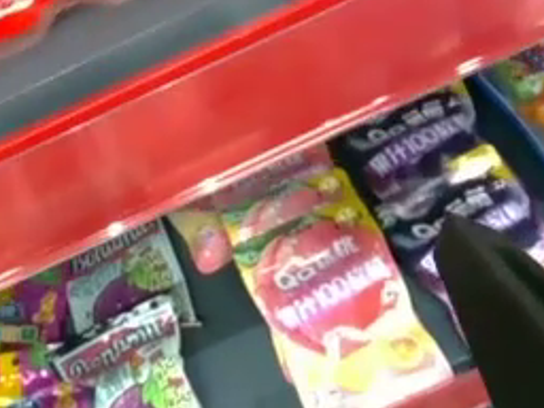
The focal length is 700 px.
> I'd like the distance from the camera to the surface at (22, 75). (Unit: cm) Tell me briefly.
The distance from the camera to the surface at (22, 75) is 18.8 cm.
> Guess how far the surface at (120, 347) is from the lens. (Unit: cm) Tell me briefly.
The depth of the surface at (120, 347) is 55.2 cm.
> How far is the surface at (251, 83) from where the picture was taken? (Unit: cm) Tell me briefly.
Along the camera's viewing axis, the surface at (251, 83) is 19.7 cm out.
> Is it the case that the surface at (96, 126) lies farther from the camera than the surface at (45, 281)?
no
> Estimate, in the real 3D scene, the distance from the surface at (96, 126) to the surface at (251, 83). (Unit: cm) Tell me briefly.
Straight-line distance, the surface at (96, 126) to the surface at (251, 83): 4.4 cm.
